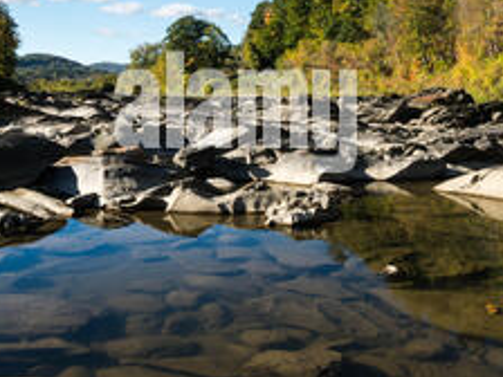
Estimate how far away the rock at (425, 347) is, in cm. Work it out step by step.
Endpoints: (401, 348), (454, 348)
Real span ≈ 33.3 cm
Apparent span = 454 − 401 = 53 px
Focal length ≈ 470 px
Distance from the camera = focal length × real span / apparent span = 470 × 33.3 / 53 = 295.3 cm
